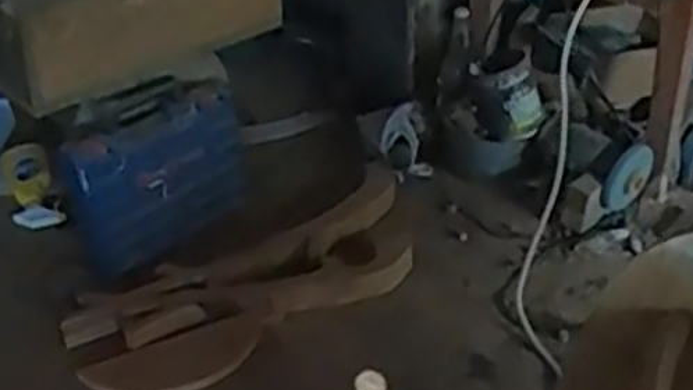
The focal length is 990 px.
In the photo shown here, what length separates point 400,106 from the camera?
1791 mm

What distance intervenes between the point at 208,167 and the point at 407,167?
0.359 metres

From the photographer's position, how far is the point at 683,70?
1.577 metres

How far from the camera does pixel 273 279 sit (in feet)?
4.997

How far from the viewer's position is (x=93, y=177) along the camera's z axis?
150.3 cm

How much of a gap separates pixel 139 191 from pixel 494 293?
583 millimetres

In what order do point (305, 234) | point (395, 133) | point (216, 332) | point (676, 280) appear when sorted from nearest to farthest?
point (676, 280)
point (216, 332)
point (305, 234)
point (395, 133)

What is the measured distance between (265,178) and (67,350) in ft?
1.485

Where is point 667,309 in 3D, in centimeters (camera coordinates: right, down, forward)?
(24.0, 8.6, 75.5)

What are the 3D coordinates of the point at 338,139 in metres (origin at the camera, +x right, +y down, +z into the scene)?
(-0.014, -0.098, 1.770)

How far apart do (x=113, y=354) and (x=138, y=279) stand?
0.449ft

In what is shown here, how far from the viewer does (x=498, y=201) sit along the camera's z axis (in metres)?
1.698

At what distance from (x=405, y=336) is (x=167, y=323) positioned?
0.370 metres

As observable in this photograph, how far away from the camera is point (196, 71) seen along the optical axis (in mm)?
1593

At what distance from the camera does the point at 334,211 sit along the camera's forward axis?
1652 millimetres

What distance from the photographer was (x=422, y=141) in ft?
5.787

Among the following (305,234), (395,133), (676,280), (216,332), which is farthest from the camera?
(395,133)

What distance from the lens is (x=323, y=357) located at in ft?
4.831

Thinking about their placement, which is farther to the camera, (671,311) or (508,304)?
(508,304)

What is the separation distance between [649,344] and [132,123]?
1.046 meters

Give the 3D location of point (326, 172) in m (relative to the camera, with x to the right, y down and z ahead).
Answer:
(-0.035, -0.040, 1.730)

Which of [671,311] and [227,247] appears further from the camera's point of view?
[227,247]

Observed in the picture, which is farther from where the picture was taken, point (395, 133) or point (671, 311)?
point (395, 133)
